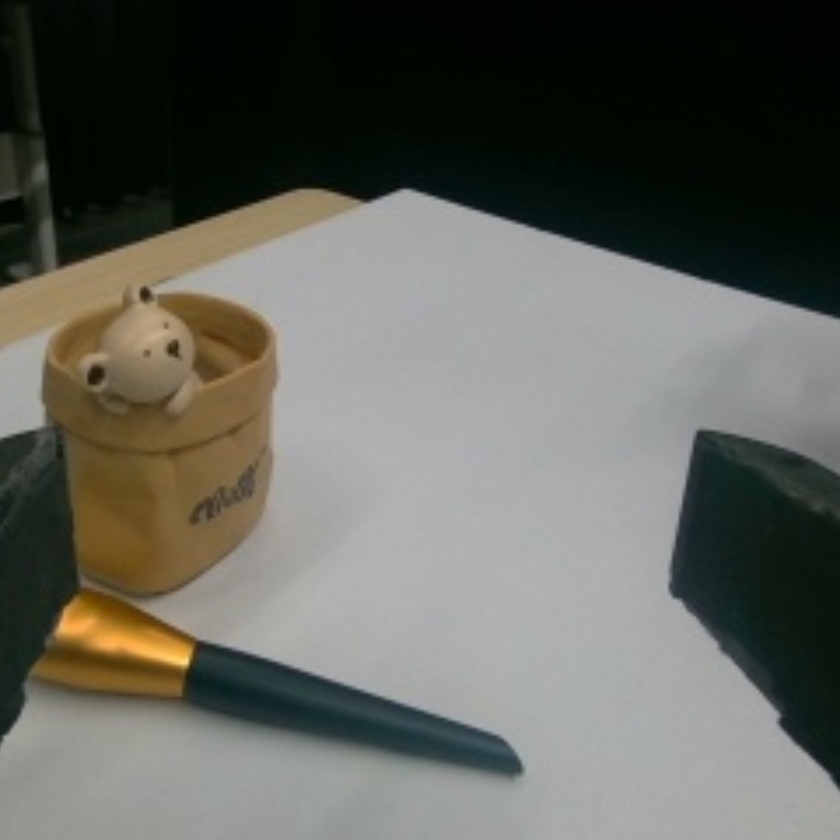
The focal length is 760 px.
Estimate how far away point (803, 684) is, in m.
0.07
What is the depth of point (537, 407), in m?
0.38
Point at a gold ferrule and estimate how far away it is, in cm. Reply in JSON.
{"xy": [113, 652], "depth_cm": 22.0}
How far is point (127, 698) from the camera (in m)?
0.23
